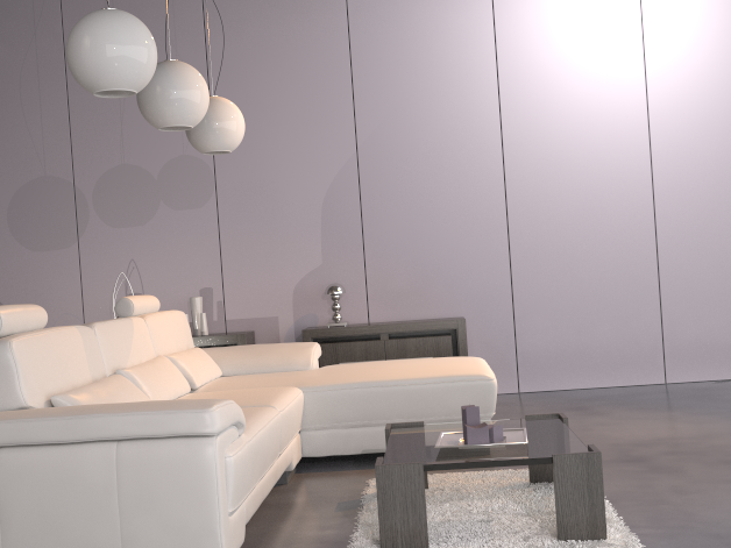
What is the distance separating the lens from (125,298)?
193 inches

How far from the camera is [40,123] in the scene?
23.9 feet

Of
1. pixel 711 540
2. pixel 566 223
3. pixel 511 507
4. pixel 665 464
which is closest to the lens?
pixel 711 540

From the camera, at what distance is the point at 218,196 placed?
720 cm

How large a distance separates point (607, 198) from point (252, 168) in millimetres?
2453

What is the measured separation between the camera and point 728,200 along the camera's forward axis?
6.99 metres

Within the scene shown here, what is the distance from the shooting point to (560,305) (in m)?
7.06

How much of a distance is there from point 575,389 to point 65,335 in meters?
4.22

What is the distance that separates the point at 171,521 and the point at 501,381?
4413 mm

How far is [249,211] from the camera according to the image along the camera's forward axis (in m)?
7.19

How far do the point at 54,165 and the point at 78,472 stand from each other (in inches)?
186

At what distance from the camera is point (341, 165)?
7.15 metres

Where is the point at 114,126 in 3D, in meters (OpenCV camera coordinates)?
(-1.75, -1.03, 7.24)

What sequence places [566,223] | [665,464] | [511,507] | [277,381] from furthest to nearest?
[566,223] → [277,381] → [665,464] → [511,507]

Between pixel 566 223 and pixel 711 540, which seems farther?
pixel 566 223

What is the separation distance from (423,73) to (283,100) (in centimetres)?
98

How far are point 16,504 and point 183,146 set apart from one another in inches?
179

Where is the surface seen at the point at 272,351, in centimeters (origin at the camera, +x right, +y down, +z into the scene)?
(-49, 41, 544)

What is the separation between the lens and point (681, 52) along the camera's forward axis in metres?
7.01

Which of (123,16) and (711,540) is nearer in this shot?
(711,540)

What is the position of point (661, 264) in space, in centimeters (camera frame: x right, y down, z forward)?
(202, -6, 702)

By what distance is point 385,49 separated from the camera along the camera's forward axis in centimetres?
713

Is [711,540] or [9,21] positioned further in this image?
[9,21]
